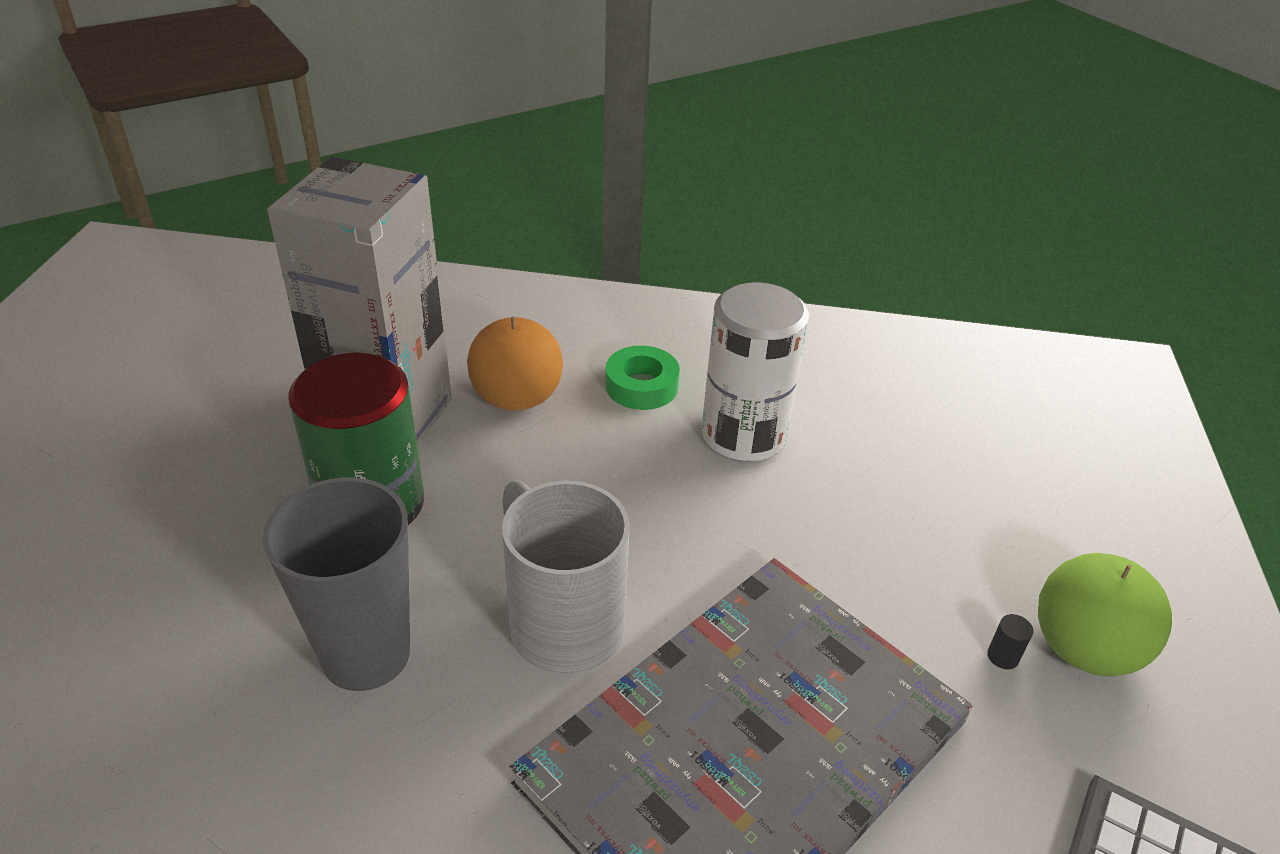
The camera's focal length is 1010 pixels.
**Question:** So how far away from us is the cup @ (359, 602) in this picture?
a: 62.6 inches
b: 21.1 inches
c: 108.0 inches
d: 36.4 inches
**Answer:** b

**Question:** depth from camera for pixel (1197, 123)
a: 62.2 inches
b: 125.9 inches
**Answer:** b

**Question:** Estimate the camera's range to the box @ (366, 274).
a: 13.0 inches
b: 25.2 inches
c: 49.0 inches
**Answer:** b

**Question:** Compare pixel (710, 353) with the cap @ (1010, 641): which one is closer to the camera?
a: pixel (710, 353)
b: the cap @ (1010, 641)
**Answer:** b

